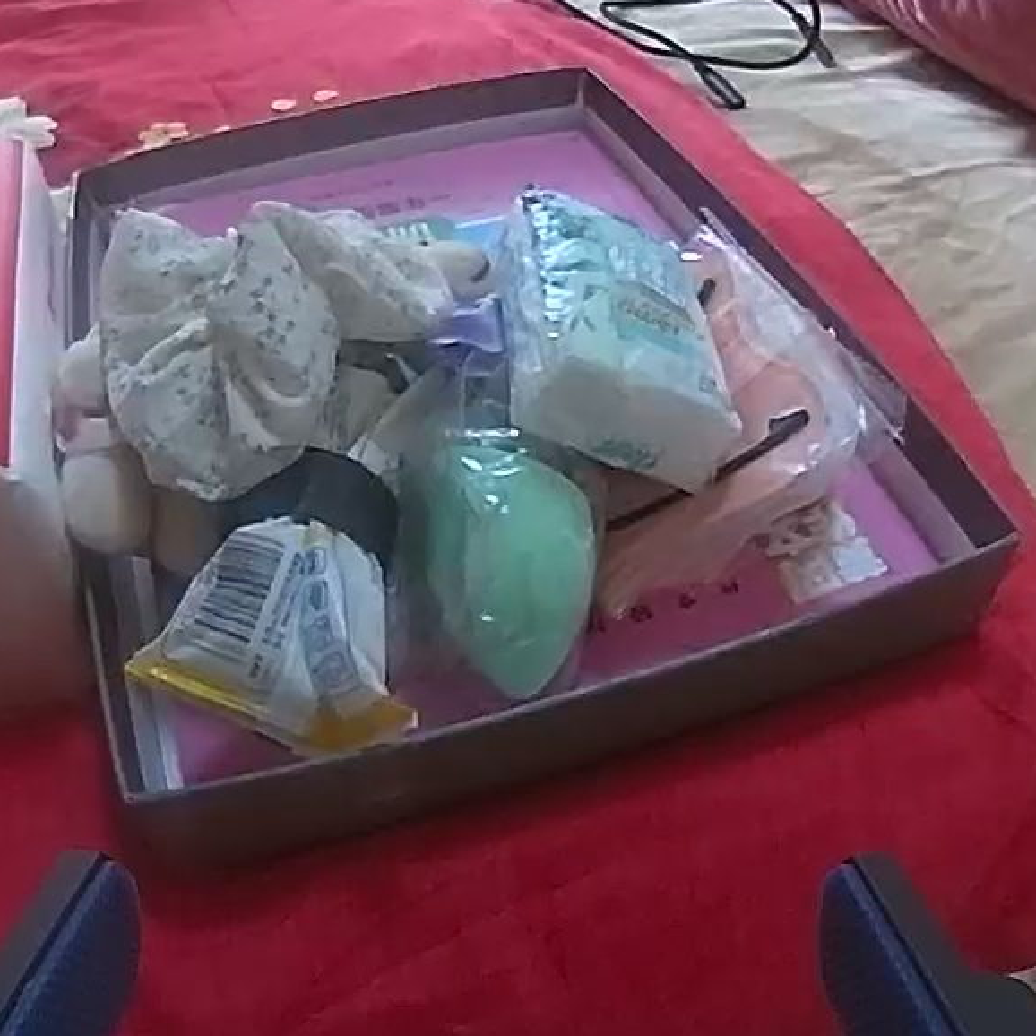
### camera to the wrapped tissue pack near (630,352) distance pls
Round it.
24 centimeters

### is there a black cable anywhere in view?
yes, at the top right

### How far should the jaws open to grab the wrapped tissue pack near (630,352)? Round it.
6 centimeters

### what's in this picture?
an open shallow box of small odds and ends sits on red fabric, with two gripper fingers poking in at the bottom.

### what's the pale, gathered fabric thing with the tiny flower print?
a scrunchie

